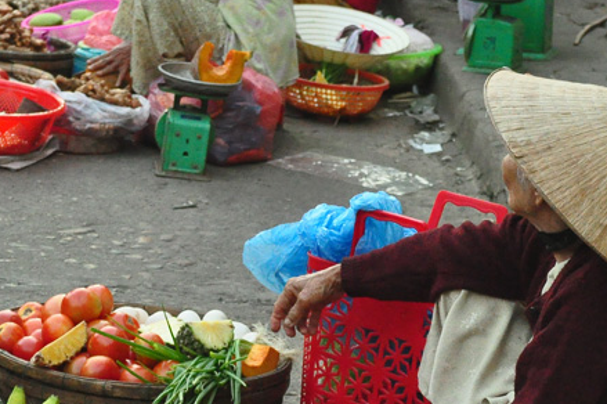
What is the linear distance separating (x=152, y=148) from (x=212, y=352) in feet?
9.88

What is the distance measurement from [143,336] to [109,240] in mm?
1603

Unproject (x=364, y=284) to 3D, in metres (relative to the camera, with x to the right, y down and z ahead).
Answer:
(0.15, 0.20, 3.57)

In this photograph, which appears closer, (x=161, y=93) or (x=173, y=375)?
(x=173, y=375)

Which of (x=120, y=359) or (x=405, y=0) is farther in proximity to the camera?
(x=405, y=0)

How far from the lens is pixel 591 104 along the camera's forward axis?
303 centimetres

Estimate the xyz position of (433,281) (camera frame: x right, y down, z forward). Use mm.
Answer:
(317, 194, 3500)

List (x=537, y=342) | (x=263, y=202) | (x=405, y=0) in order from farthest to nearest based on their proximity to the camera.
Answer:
(x=405, y=0) > (x=263, y=202) > (x=537, y=342)

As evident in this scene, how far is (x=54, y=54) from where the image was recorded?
7.07 meters

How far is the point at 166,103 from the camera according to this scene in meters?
6.53

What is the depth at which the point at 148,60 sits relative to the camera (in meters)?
6.49

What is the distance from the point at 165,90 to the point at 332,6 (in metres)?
1.90

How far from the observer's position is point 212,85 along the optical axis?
6.10 meters

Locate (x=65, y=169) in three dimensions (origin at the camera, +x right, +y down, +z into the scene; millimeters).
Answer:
(-1032, -140, 6268)

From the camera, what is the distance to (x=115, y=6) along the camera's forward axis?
7890 mm

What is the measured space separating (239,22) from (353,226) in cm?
294

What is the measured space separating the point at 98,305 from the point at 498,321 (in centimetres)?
114

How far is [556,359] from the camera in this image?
2967 mm

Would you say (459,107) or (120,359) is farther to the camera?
(459,107)

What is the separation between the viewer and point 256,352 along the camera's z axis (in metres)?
3.83

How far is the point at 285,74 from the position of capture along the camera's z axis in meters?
6.99

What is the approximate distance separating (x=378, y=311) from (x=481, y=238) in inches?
17.3

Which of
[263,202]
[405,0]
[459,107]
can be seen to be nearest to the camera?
[263,202]
